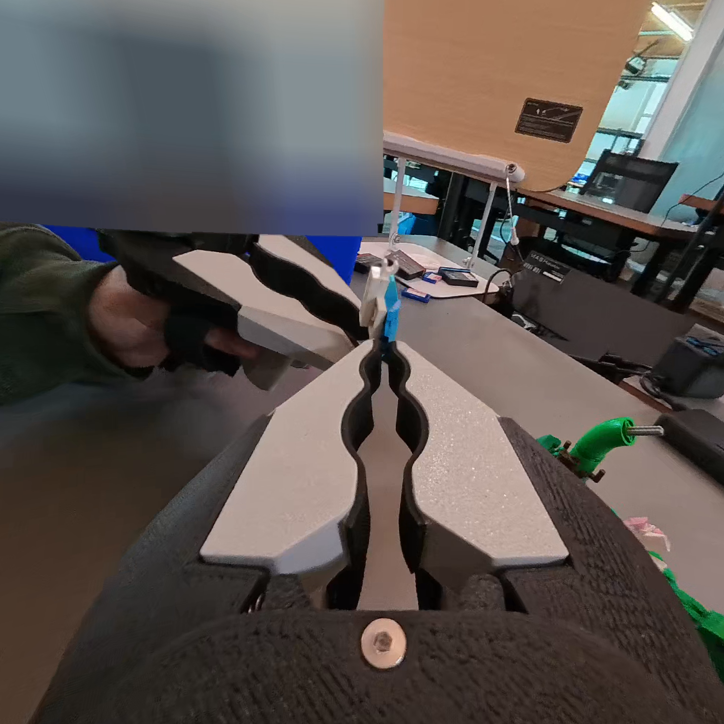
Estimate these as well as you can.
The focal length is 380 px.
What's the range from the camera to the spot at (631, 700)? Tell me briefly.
In camera coordinates, the spot at (631, 700) has a depth of 0.041 m.
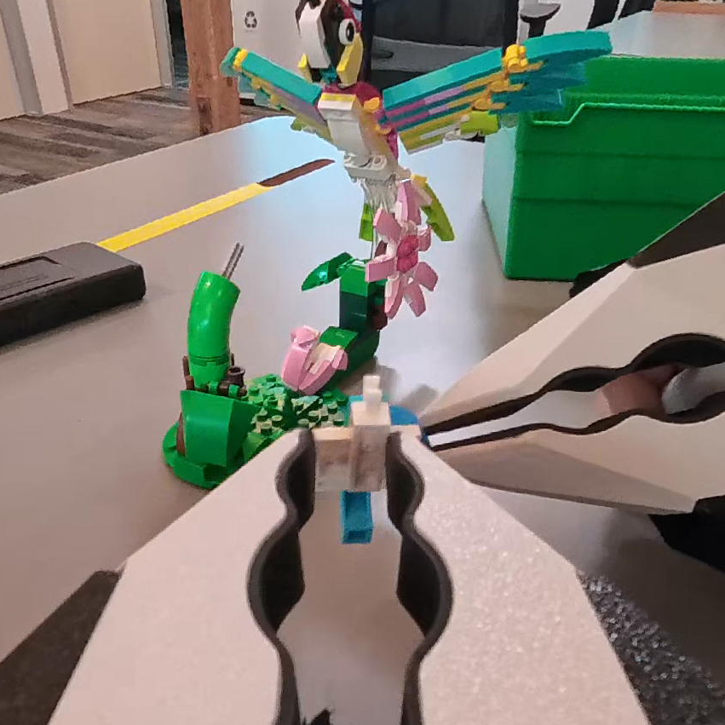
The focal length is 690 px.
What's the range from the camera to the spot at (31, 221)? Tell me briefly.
In camera coordinates, the spot at (31, 221) has a depth of 0.548 m.
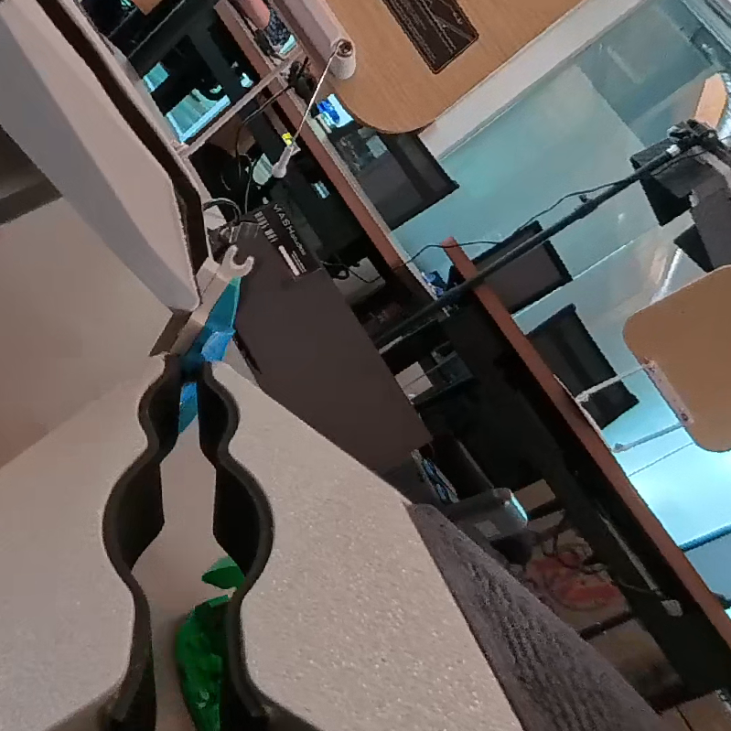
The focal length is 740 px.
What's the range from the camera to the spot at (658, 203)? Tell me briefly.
In camera coordinates, the spot at (658, 203) has a depth of 1.881 m.
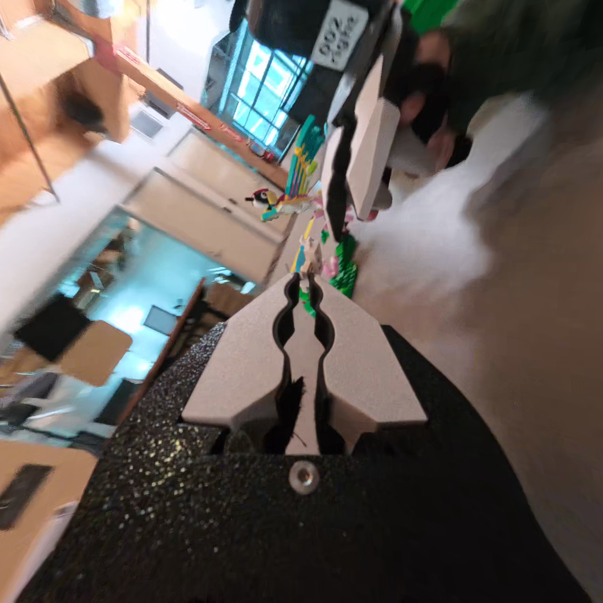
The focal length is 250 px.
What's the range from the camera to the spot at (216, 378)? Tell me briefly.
In camera coordinates, the spot at (216, 378) has a depth of 0.074 m.
